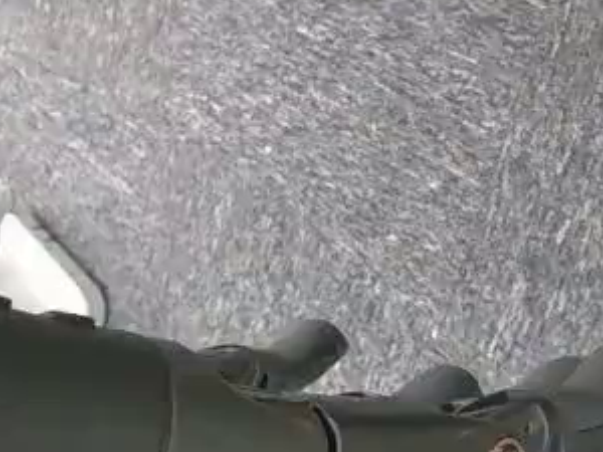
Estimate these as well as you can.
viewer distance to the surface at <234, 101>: 101 cm
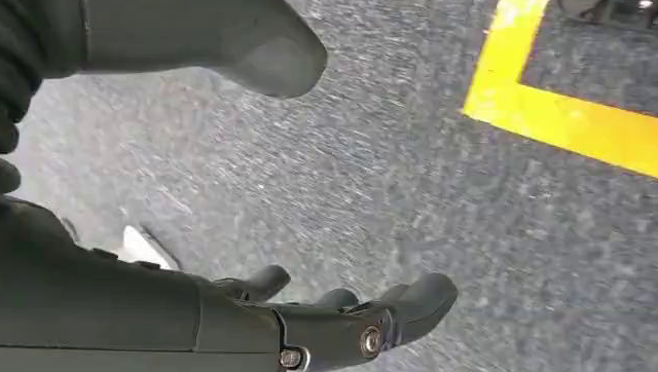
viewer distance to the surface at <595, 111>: 54 cm
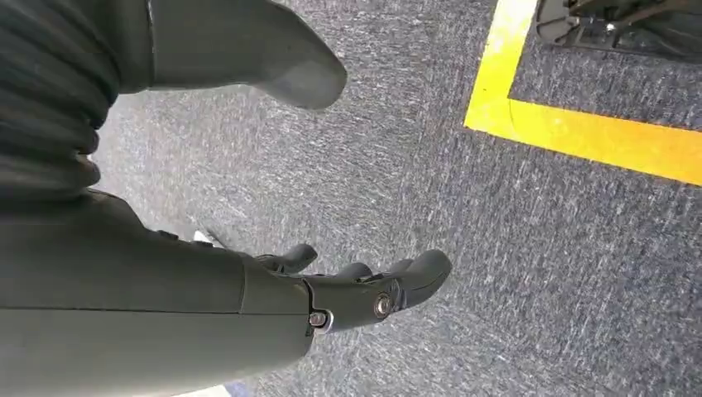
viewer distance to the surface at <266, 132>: 102 cm
